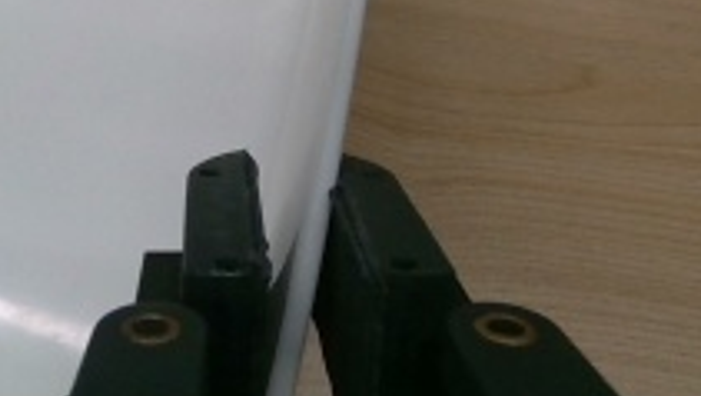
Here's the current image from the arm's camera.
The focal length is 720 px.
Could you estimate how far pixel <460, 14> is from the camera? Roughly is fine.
0.23 metres.
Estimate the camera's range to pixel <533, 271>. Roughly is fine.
Close to 0.20 metres.
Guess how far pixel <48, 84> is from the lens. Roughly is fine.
It's roughly 0.20 metres from the lens.
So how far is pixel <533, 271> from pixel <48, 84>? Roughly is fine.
About 0.14 metres.
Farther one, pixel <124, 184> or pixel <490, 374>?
Pixel <124, 184>.
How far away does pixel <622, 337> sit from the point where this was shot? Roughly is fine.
Roughly 0.19 metres.
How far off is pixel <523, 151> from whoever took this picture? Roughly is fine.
It's about 0.21 metres away.
